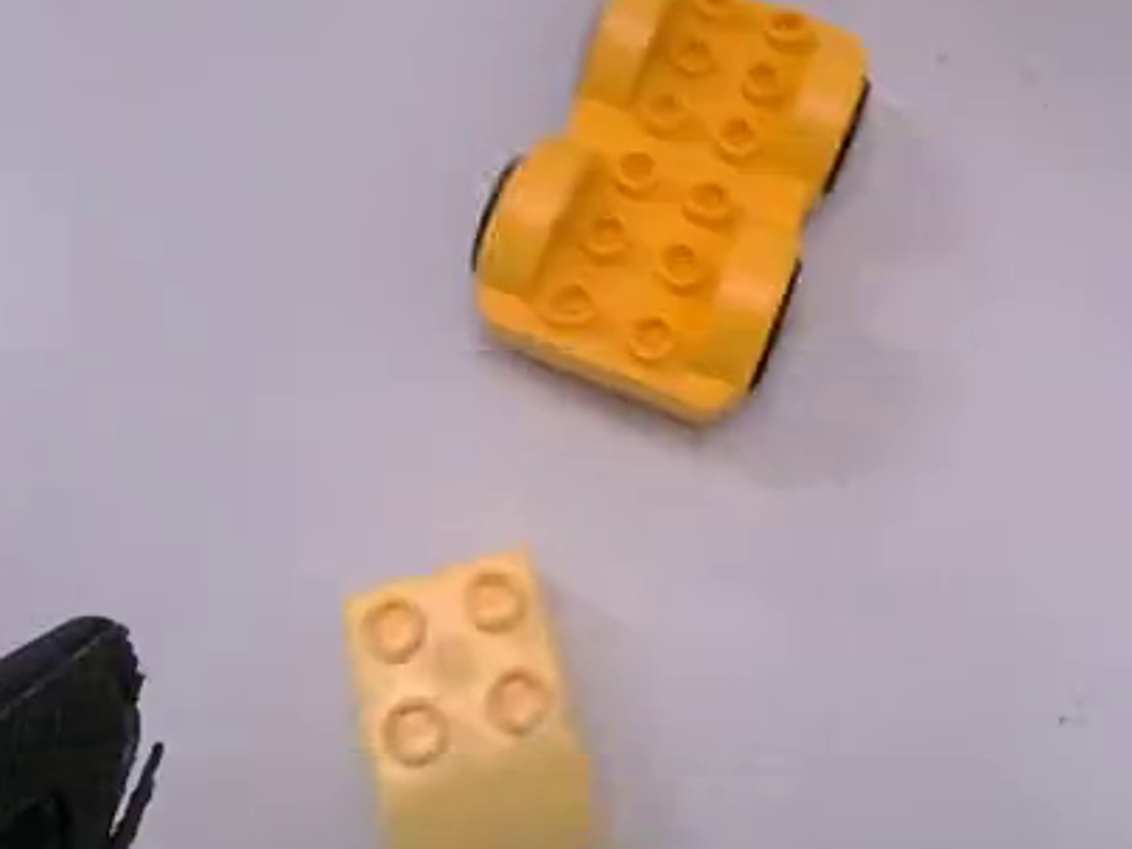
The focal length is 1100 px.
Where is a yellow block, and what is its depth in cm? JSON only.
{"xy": [483, 794], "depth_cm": 17.1}
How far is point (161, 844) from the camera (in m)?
0.179
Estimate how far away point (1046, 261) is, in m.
0.245
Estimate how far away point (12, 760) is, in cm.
7.8
